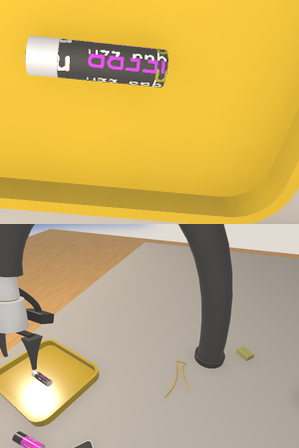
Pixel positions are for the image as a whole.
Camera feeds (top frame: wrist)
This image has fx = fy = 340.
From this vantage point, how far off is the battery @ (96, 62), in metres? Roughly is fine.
0.15 metres.

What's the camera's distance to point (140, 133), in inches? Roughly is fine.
8 inches.

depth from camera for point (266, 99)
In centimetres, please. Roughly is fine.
19 centimetres.

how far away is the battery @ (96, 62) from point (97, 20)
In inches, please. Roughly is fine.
1 inch.

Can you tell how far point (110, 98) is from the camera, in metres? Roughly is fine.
0.18 metres.

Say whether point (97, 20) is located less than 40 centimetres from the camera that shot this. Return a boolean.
True

